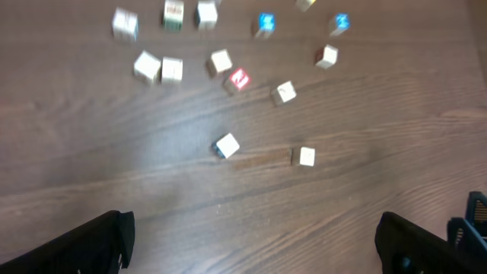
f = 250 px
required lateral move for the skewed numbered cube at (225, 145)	Left.
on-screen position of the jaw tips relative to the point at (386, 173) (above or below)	Below.
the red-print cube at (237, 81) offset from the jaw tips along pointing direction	14 inches.
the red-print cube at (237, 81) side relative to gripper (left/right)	Left.
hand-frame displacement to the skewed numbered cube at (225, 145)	Left: 1 inch, then down: 5 inches, then forward: 11 inches.
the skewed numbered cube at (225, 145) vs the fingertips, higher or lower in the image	Higher.
